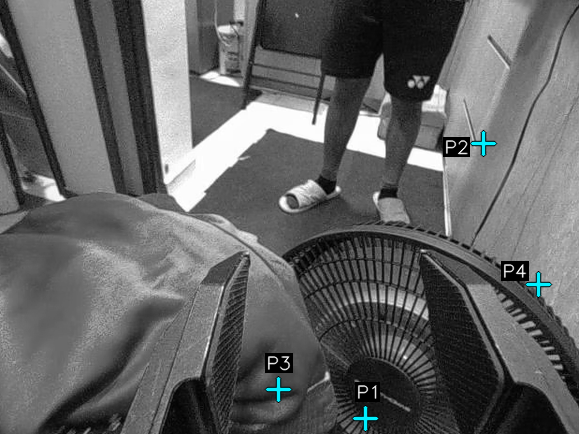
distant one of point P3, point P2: Point P2
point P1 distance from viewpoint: 14 inches
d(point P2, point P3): 43 inches
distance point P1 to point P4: 16 inches
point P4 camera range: 24 inches
